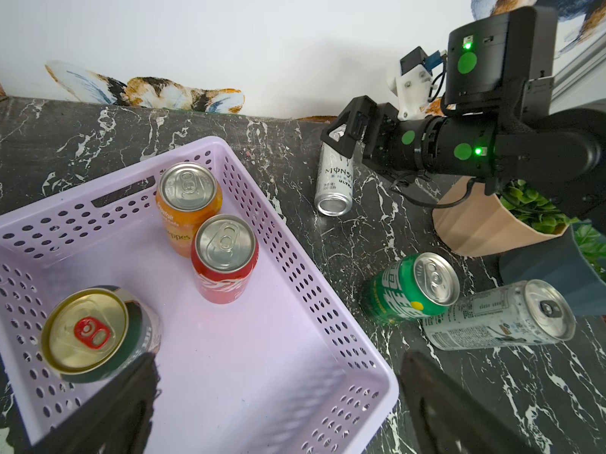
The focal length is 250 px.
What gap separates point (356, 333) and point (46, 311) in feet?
1.06

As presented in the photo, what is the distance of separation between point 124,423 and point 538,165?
0.29 meters

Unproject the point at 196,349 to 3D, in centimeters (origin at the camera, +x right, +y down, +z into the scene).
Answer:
(-12.4, 13.0, 28.4)

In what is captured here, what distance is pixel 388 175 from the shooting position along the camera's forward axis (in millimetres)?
342

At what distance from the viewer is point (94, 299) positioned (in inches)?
7.17

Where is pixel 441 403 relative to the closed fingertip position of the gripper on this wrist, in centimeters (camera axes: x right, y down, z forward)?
(4.8, 0.1, -1.6)

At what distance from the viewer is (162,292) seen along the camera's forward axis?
0.971 ft

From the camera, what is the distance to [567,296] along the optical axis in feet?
1.30

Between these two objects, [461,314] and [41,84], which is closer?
[461,314]

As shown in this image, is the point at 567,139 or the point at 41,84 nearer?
the point at 567,139

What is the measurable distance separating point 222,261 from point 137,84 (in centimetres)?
36.0

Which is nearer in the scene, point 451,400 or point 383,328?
point 451,400

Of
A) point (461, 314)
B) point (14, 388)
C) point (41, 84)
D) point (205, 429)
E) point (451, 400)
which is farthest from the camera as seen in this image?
point (41, 84)

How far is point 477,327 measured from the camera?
12.15 inches

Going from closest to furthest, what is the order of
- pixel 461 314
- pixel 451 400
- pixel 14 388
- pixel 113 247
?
pixel 451 400 → pixel 14 388 → pixel 113 247 → pixel 461 314

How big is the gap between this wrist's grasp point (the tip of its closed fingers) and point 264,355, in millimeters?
232

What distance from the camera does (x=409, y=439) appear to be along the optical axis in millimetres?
318

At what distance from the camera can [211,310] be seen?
1.001 ft

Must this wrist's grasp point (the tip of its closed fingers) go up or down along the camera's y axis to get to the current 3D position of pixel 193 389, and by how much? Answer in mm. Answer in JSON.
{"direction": "down", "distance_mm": 116}

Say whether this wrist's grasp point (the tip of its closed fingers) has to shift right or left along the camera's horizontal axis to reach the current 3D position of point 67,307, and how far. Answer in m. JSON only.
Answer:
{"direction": "left", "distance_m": 0.166}

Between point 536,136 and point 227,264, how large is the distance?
0.873 feet

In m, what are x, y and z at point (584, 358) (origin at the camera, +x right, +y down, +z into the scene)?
(0.450, 0.197, 0.452)

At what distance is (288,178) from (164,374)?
30.6 centimetres

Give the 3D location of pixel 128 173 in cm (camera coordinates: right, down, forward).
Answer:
(-19.1, -5.5, 26.1)

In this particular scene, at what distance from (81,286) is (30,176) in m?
0.17

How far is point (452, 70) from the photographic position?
23.7 centimetres

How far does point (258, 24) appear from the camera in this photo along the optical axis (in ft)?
1.17
